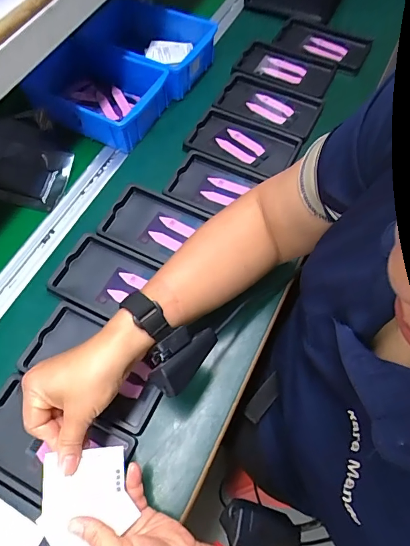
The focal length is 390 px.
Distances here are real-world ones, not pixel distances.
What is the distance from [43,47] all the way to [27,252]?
0.25m

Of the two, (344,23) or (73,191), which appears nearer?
(73,191)

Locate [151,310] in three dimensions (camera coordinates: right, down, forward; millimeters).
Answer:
(-49, 34, 359)

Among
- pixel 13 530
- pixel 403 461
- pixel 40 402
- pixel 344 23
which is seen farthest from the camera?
pixel 344 23

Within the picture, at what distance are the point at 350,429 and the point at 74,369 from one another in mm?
222

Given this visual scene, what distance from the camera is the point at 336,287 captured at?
31.2cm

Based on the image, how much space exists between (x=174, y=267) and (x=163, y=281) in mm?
20

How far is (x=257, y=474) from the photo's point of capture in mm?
549

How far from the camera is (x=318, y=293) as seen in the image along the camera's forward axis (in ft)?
1.10

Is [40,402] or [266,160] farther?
[266,160]

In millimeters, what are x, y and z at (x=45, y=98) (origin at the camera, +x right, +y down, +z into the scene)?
(-234, -256, 574)

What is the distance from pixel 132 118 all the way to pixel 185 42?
225 millimetres

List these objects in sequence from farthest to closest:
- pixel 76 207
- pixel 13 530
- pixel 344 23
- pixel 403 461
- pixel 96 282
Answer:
pixel 344 23 → pixel 76 207 → pixel 96 282 → pixel 13 530 → pixel 403 461

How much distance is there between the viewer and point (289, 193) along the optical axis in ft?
1.22

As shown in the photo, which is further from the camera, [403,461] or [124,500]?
[124,500]

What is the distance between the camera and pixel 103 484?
34.9 cm

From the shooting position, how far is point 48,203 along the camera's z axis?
21.97 inches

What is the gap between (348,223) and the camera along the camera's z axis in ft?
0.99

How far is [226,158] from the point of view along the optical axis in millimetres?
588

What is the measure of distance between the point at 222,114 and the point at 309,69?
7.16 inches

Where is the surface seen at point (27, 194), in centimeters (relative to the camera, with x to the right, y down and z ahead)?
(-25.6, -11.3, 56.4)

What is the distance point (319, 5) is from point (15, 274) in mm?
682

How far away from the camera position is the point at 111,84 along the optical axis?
64.7cm
